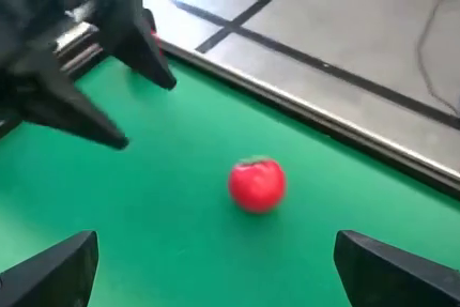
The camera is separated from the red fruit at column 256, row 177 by 40 cm.
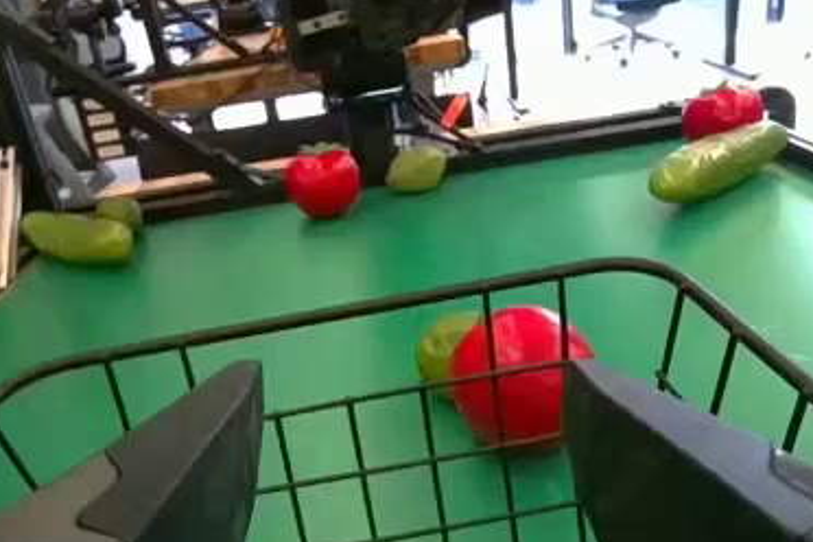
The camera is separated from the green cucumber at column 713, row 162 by 57 cm.
